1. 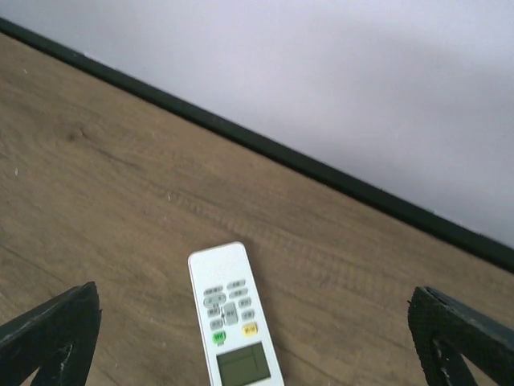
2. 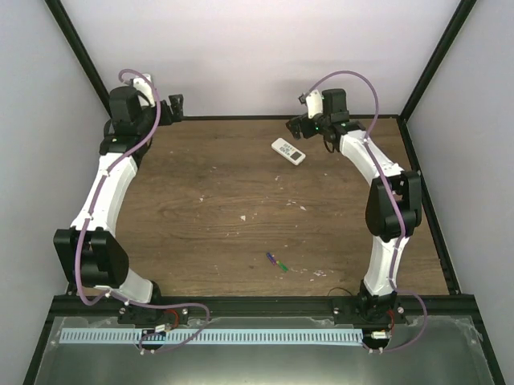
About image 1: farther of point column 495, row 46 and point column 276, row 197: point column 276, row 197
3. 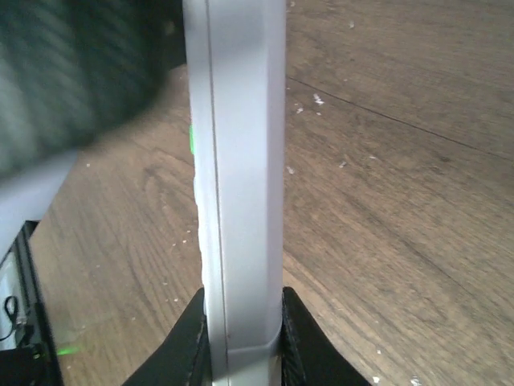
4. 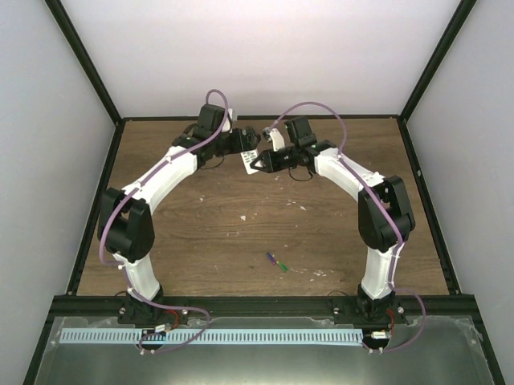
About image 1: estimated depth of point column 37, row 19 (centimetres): 47.5
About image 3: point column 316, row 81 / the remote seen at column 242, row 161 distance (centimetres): 27.4
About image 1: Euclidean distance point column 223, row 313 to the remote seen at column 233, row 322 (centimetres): 1.1
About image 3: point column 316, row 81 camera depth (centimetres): 29.8
